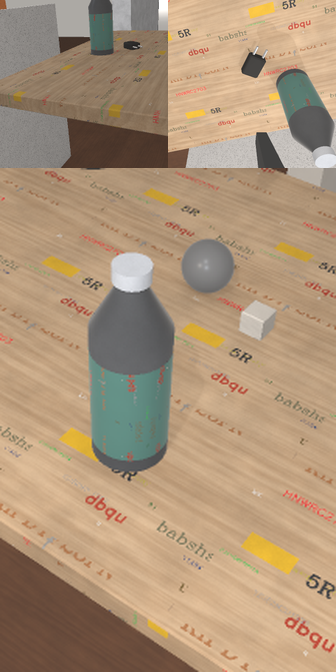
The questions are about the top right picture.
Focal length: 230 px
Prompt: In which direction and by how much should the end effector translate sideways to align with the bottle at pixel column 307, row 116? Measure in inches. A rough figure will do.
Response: 5 inches right

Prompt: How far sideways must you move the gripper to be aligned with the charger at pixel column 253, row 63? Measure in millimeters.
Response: 65 millimeters right

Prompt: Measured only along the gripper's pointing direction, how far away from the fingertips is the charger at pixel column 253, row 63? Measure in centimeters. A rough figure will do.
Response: about 28 centimeters

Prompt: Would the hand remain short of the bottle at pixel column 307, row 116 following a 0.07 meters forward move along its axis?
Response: yes

